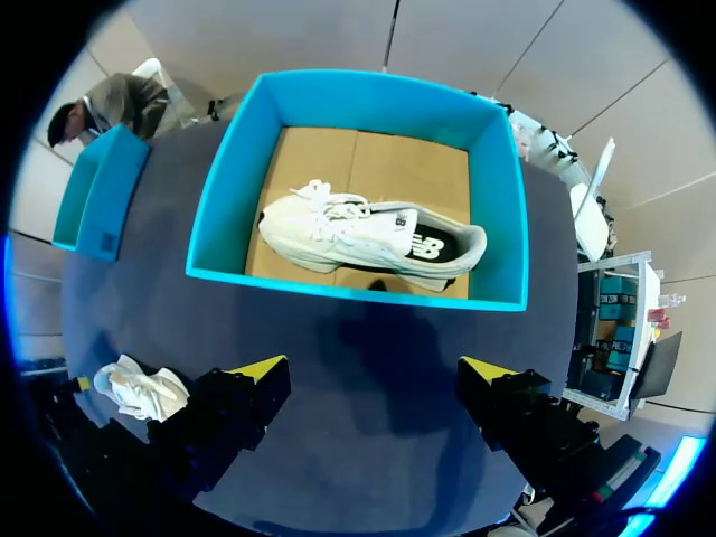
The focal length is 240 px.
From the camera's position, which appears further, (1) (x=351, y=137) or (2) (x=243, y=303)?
(1) (x=351, y=137)

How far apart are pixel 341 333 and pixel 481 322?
228mm

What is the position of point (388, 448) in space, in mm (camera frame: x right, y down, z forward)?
(26, 296, 323)

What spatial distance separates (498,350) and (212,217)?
47.1 centimetres

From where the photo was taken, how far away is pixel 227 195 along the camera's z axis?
0.24 metres

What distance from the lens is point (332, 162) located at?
357 millimetres

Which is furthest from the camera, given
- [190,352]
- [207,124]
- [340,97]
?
[207,124]

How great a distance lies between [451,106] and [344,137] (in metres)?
0.19

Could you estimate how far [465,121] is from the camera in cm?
30.2

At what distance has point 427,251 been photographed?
1.017 ft

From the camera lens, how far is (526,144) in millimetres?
1189

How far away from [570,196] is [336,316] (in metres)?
0.61

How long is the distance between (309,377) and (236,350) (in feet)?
0.42

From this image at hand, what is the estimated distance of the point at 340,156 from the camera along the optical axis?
1.177 ft

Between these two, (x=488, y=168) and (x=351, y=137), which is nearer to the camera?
(x=488, y=168)

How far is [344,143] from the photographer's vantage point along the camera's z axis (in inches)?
14.22

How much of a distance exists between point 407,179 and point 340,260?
0.19 m

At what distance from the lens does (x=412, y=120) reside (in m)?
0.33

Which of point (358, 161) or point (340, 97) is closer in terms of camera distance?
point (340, 97)

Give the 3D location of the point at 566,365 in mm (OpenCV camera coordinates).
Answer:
(437, 204, 370)

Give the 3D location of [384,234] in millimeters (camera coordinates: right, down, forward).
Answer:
(11, -42, 242)

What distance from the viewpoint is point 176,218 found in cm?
32.6

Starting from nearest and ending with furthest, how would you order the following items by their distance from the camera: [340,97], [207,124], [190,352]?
[340,97]
[190,352]
[207,124]
